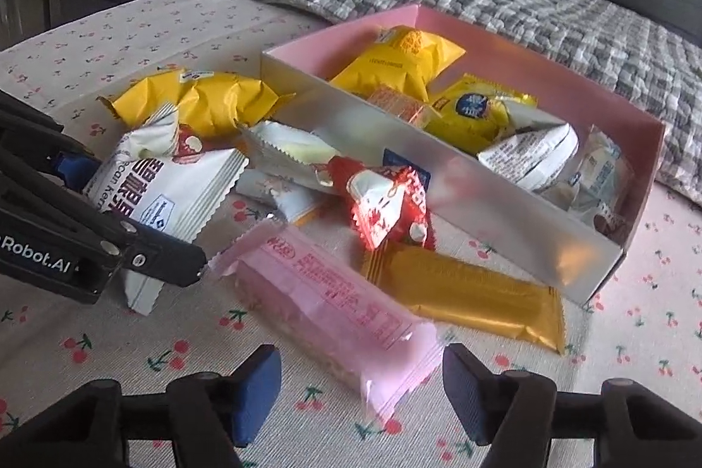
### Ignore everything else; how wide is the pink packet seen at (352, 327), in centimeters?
3

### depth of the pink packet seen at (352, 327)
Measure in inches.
7

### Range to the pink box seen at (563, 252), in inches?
9

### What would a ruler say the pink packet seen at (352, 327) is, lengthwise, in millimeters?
92

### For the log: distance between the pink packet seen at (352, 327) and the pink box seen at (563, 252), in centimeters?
12

